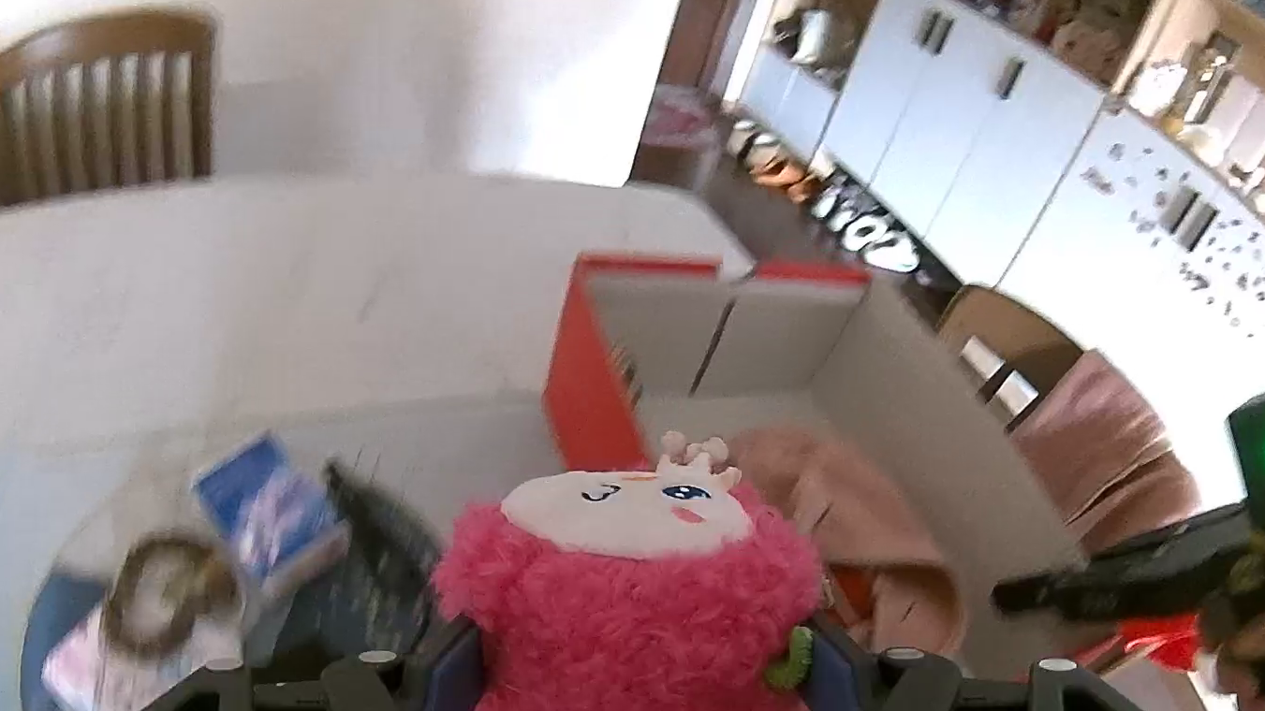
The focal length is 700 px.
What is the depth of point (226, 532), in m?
0.292
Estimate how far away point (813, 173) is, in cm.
256.5
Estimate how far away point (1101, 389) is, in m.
0.613
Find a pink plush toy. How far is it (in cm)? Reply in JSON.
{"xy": [634, 639], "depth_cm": 11.9}
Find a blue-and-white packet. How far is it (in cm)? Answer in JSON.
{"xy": [270, 513], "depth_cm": 30.4}
